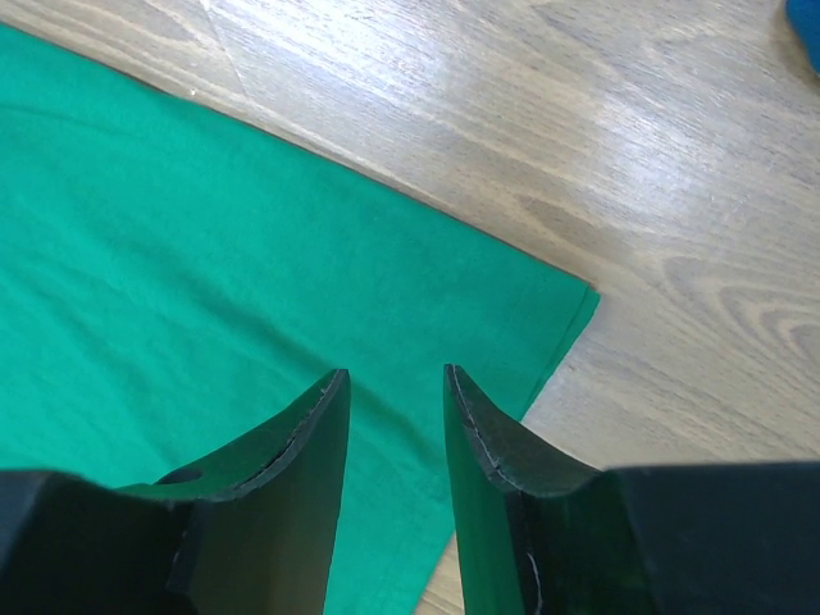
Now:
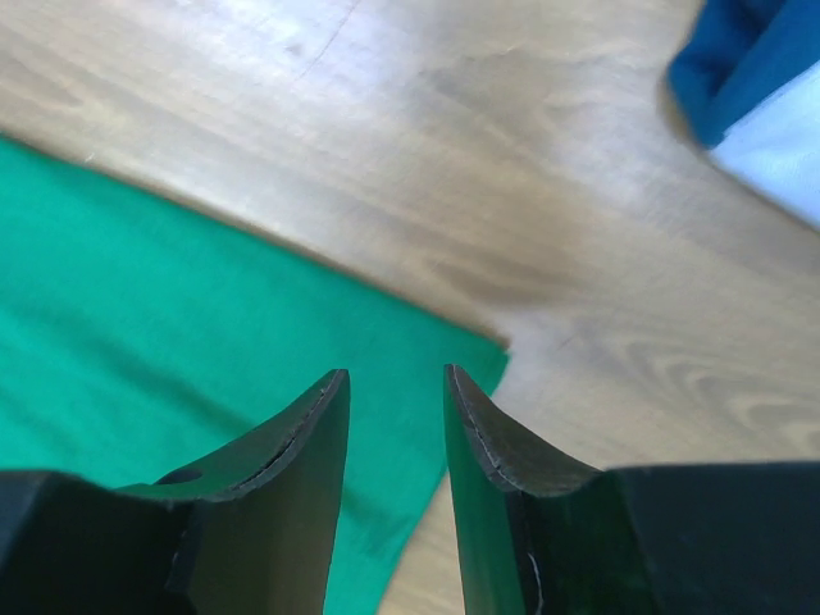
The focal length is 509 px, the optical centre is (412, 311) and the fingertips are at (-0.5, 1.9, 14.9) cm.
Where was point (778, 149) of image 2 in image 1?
out of view
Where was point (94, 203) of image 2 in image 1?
[195, 134]
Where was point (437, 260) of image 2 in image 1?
[531, 198]
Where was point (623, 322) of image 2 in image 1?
[717, 264]
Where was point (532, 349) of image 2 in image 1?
[621, 290]
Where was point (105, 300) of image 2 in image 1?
[194, 234]
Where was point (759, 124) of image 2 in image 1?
out of view
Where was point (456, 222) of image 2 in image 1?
[554, 158]
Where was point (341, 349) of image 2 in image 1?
[427, 286]
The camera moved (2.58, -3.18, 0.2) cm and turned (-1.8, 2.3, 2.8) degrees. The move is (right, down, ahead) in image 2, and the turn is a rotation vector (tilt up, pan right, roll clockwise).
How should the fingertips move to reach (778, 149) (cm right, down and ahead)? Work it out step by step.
Same point in image 1: out of view, so can't triangulate
Depth by eye ≈ 13.9 cm
Right of the camera ≈ 10.2 cm
Down from the camera ≈ -4.5 cm
From the fingertips = (right, down, depth) - fingertips = (10.2, -4.5, 13.9) - (-0.5, 1.9, 14.9) = (10.7, -6.4, -1.0) cm
Would closing now pinch that exact spot? no
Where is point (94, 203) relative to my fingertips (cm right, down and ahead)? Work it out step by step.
Same point in image 1: (195, 134)
Lens distortion: small
Corrected for the turn = (195, 134) rotated by (1.8, -2.3, -2.8) degrees = (159, 124)
Parallax in y = 124 - 203 = -79 px
Pixels from centre = 124 - 311 = -187 px
Depth = (focal length × move down - pixels from centre × move ahead) / parallax = (509 × (-3.18) - (-187) × 0.2) / (-79) = (-1618.62 - (-37.4)) / (-79) = -1581.22 / (-79) = 20.0 cm
Right of the camera ≈ -12.7 cm
Down from the camera ≈ -4.3 cm
From the fingertips = (right, down, depth) - fingertips = (-12.7, -4.3, 20.0) - (-0.5, 1.9, 14.9) = (-12.2, -6.2, 5.1) cm
Would closing now pinch that exact spot? no
